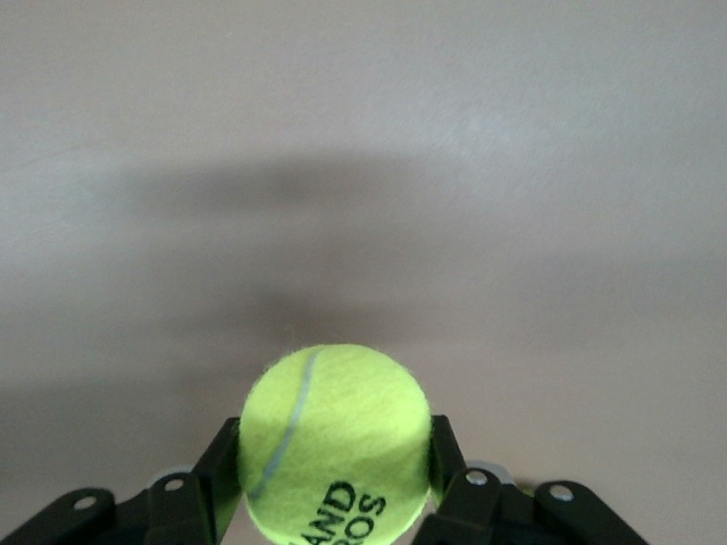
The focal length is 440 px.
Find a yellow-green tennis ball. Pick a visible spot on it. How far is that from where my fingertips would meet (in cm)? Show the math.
Where the fingertips would meet: pixel (337, 434), depth ≈ 16.4 cm
Yellow-green tennis ball: pixel (336, 420), depth ≈ 12.7 cm
Ahead = object depth - fingertip depth = 12.7 - 16.4 = -3.7 cm
Right of the fingertips ≈ 0.2 cm
Down from the fingertips ≈ -1.7 cm
Straight-line distance = √(ahead² + right² + down²) = √((-3.7)² + 0.2² + (-1.7)²) = 4.1 cm
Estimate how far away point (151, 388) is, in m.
0.322
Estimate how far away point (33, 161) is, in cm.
28.3
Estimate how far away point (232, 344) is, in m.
0.312
